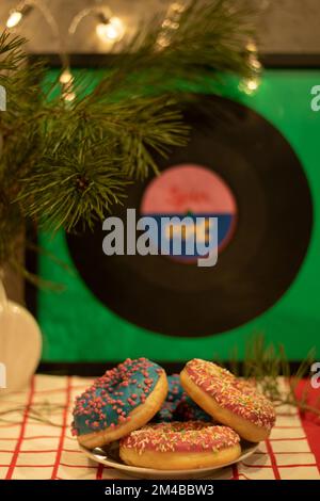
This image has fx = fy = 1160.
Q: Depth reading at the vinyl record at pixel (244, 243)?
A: Approx. 1.21 metres
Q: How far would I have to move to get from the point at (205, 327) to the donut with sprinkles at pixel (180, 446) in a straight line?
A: Approx. 0.30 metres
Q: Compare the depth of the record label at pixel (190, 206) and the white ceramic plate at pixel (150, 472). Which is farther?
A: The record label
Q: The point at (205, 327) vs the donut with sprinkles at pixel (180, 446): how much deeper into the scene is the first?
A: Approx. 0.28 metres
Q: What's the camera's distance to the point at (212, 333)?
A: Approx. 1.22 metres
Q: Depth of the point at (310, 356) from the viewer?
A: Approx. 1.20 metres
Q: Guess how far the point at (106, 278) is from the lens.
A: Approx. 1.22 metres
